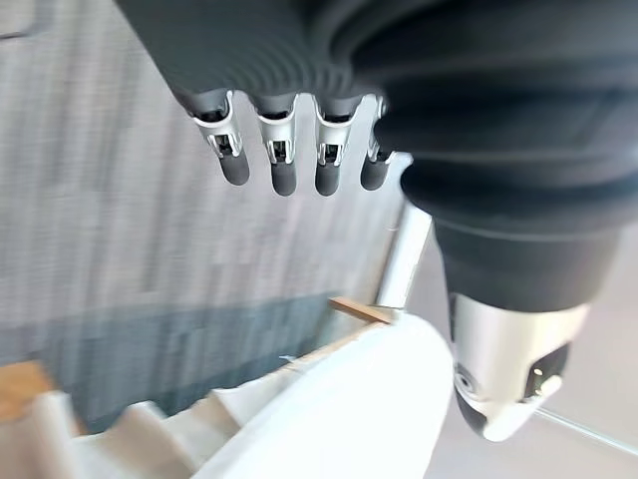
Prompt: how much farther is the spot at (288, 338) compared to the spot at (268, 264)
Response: About 23.0 cm.

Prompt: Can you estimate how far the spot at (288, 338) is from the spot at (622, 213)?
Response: About 118.1 cm.

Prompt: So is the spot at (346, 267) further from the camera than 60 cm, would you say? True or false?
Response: True.

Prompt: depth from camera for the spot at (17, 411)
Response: About 43.0 cm.

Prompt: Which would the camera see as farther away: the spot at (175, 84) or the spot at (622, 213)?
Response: The spot at (175, 84).

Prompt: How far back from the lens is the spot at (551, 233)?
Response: About 4.7 cm.

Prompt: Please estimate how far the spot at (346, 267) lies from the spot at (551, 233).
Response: About 125.1 cm.

